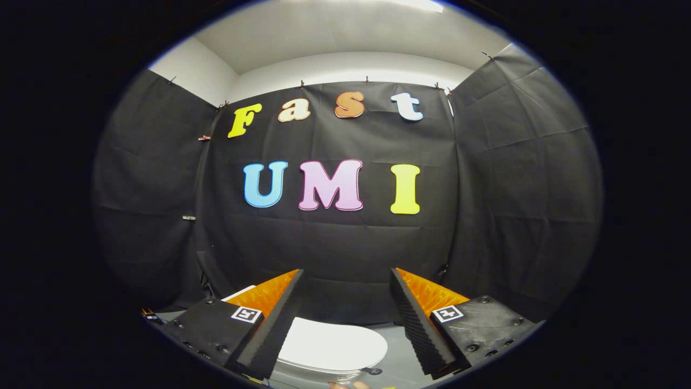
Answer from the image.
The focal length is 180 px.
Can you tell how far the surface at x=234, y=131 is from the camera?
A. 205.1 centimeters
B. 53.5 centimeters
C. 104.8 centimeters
C. 104.8 centimeters
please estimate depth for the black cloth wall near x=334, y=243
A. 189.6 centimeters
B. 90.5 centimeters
B. 90.5 centimeters
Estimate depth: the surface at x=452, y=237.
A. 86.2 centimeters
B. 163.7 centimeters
A. 86.2 centimeters
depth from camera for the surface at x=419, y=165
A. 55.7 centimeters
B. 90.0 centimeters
B. 90.0 centimeters
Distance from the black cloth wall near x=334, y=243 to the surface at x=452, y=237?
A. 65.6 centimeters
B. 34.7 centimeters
A. 65.6 centimeters
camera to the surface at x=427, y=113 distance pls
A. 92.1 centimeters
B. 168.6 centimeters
A. 92.1 centimeters
